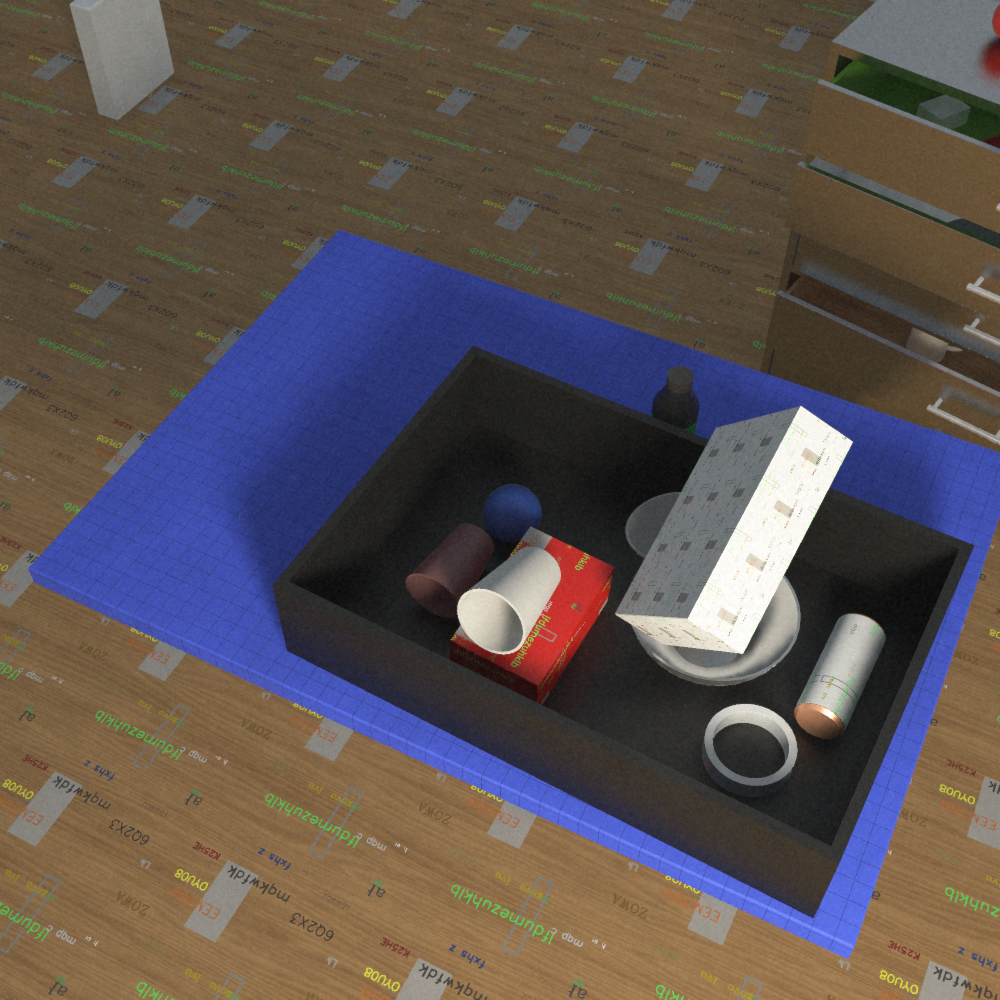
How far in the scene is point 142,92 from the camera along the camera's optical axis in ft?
10.99

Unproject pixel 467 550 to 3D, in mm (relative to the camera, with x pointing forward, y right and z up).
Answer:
(1422, -35, -55)

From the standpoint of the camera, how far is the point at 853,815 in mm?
1164

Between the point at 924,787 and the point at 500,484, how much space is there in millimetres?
1015

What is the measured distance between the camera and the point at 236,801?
6.929ft

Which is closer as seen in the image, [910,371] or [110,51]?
[910,371]

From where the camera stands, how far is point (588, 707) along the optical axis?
1.37 m

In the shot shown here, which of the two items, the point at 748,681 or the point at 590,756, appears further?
the point at 748,681

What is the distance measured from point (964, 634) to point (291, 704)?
46.54 inches

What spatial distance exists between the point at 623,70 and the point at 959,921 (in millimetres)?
2326

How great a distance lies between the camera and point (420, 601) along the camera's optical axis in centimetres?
144.2

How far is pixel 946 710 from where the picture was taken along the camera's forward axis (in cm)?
222.3

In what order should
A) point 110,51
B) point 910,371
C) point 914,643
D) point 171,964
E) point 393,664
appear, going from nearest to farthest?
point 393,664, point 914,643, point 171,964, point 910,371, point 110,51

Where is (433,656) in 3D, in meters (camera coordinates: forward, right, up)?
(1.269, -0.064, -0.151)

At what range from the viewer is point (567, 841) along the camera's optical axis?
2069 millimetres

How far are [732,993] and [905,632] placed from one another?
763 mm

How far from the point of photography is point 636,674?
1394 mm
